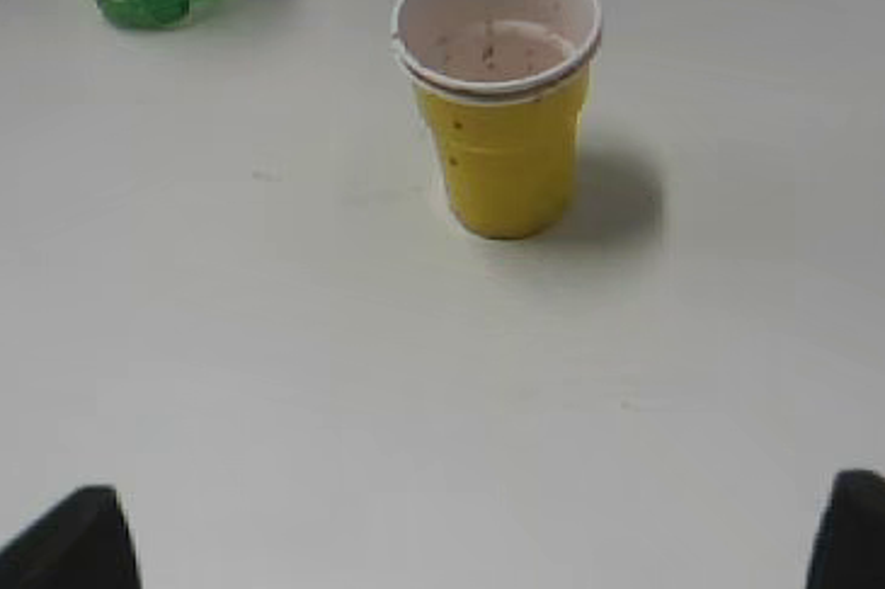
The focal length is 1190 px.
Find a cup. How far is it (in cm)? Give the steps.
Position in the image: (500, 98)
Endpoints: (424, 121), (592, 62)
Size in the image = √((592 − 424)² + (121 − 62)²) = 178 px
Actual size ≈ 5.8 cm
Distance from the camera = focal length × actual size / size in the image = 1190 × 5.8 / 178 = 38.8 cm
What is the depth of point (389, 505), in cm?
37.5
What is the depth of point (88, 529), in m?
0.11
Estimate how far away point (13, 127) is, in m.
0.50
